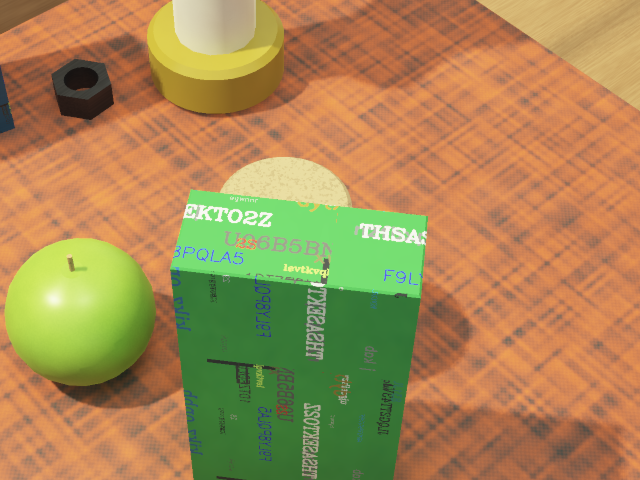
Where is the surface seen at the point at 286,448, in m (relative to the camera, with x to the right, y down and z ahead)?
(-0.015, 0.091, 0.530)

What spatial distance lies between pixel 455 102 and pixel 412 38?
62 millimetres

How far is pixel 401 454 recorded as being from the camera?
581 mm

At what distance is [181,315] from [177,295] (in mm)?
13

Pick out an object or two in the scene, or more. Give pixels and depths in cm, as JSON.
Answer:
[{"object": "box", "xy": [295, 335], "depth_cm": 46.3}]

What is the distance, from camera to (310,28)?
0.776 metres

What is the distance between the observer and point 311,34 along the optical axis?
2.533ft

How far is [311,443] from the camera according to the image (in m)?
0.524

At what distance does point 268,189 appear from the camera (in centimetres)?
54.5

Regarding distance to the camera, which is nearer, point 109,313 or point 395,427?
point 395,427

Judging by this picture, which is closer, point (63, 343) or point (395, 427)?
point (395, 427)

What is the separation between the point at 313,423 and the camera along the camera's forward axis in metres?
0.511

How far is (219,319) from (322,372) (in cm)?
4.9

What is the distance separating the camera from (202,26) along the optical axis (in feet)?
2.264

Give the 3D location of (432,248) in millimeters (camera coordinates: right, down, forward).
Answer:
(62, 5, 662)

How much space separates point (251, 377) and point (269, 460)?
0.218 feet

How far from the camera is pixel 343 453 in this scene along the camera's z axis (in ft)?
1.730

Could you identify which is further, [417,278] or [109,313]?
[109,313]
